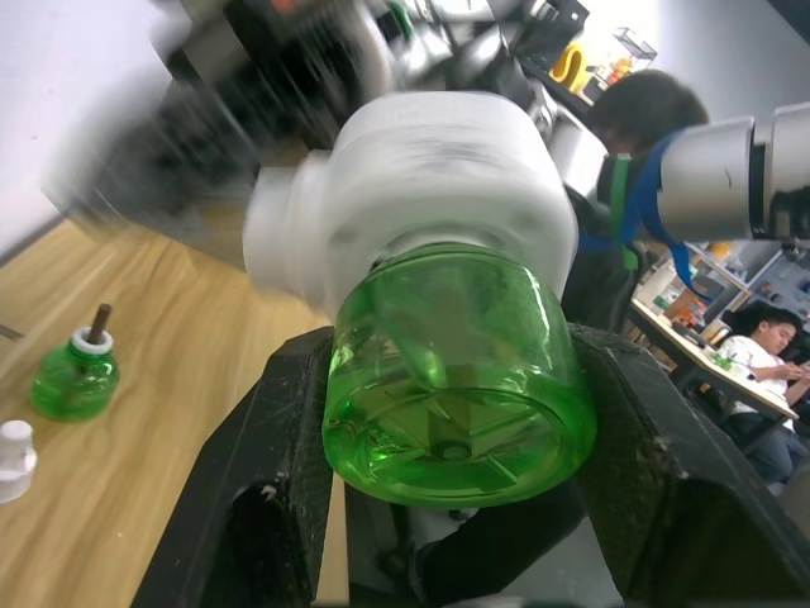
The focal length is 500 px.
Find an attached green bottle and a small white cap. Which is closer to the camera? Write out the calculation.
Attached green bottle: at (77, 379), depth ≈ 30.2 cm
Small white cap: at (23, 456), depth ≈ 24.7 cm
Depths: 24.7 < 30.2
Closer to the camera: small white cap
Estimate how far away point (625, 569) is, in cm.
6.7
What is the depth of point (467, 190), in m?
0.088
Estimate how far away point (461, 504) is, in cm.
8.6
